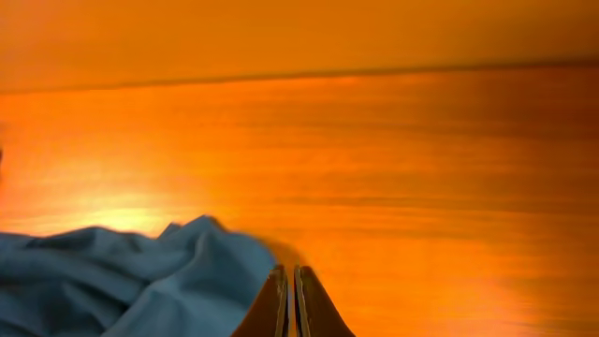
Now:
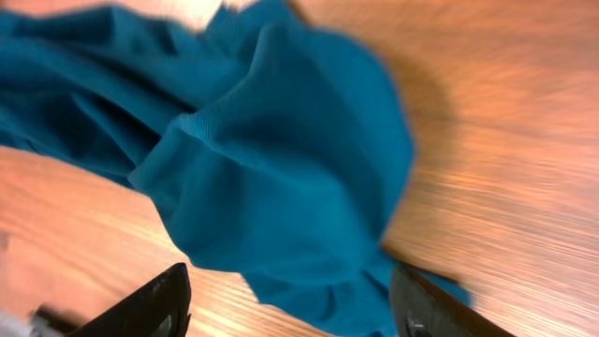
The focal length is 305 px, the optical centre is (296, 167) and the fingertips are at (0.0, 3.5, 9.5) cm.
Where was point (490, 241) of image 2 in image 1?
out of view
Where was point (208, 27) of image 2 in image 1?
[162, 235]
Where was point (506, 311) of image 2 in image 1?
out of view
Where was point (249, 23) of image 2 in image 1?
[190, 232]
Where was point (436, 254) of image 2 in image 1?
out of view
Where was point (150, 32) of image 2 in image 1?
[124, 240]
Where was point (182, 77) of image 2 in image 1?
[146, 264]
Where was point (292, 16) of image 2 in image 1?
[214, 227]
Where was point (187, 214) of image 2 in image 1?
out of view
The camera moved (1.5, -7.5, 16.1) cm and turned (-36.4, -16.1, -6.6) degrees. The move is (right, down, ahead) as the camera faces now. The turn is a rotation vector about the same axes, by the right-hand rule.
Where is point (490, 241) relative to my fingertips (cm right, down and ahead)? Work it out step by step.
Match in image 1: out of view, so can't triangulate
Depth by eye ~ 24.7 cm
Right of the camera ~ 16.0 cm
Down from the camera ~ 6.0 cm
From the fingertips = (right, down, depth) - fingertips = (16.0, 6.0, 24.7) - (0.0, 3.5, 9.5) = (16.0, 2.5, 15.2) cm
Would closing now pinch that exact spot? no
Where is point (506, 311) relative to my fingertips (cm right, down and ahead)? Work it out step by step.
Match in image 1: out of view, so can't triangulate
Depth by eye ~ 25.5 cm
Right of the camera ~ 17.9 cm
Down from the camera ~ 12.2 cm
From the fingertips = (right, down, depth) - fingertips = (17.9, 12.2, 25.5) - (0.0, 3.5, 9.5) = (17.9, 8.7, 16.0) cm
Would closing now pinch that exact spot? no
